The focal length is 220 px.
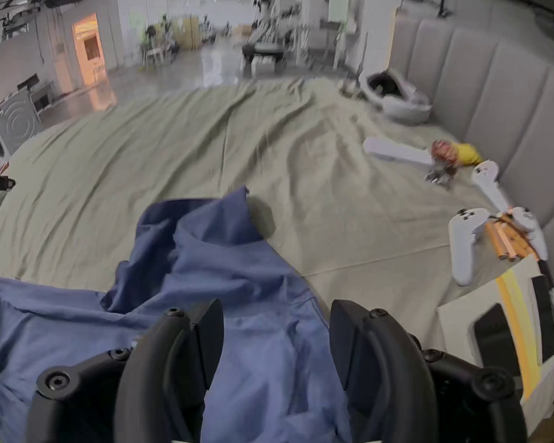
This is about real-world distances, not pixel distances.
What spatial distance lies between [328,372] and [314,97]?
2.119 feet

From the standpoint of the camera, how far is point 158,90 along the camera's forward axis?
8.186 ft

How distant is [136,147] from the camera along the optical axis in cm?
38.9

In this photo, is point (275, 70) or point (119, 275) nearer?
point (119, 275)

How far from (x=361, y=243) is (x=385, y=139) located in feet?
0.96

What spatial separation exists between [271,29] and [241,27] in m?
2.62

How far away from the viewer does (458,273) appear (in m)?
0.21

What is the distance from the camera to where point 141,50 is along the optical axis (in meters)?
3.83

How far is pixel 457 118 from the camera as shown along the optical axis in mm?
414

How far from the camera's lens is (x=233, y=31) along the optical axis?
4.28 meters

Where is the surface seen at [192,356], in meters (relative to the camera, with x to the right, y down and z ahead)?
(-0.031, 0.051, 0.068)

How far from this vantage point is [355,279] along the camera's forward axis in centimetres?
22.2

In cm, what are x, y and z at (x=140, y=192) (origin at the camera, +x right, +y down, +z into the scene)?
(-21.9, -4.5, 30.2)

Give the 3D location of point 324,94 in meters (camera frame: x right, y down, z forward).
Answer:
(0.146, -0.386, 0.581)

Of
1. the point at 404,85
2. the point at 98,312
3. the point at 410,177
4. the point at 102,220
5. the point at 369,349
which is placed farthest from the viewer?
the point at 404,85

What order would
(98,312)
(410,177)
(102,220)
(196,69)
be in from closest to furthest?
(98,312) < (102,220) < (410,177) < (196,69)

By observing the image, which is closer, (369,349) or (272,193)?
(369,349)

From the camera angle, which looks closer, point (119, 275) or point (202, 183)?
point (119, 275)

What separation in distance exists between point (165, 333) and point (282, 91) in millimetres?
699

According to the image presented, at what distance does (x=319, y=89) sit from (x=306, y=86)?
0.05 m

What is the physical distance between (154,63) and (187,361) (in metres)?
5.85

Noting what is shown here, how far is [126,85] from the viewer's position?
2980mm

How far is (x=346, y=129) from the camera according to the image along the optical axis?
1.413 ft
